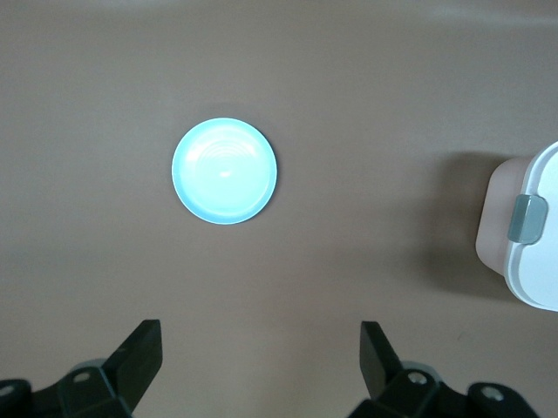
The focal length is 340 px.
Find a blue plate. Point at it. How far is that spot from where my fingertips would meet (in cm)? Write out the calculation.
Where the fingertips would meet: at (260, 340), depth ≈ 16.4 cm
Blue plate: at (225, 171), depth ≈ 60.2 cm
Forward = object depth - fingertip depth = 60.2 - 16.4 = 43.8 cm
Right of the fingertips ≈ -9.0 cm
Down from the fingertips ≈ -13.6 cm
Straight-line distance = √(forward² + right² + down²) = √(43.8² + (-9.0)² + (-13.6)²) = 46.7 cm
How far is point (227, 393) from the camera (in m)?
0.662
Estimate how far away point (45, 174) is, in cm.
62.1
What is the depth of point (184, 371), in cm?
65.9
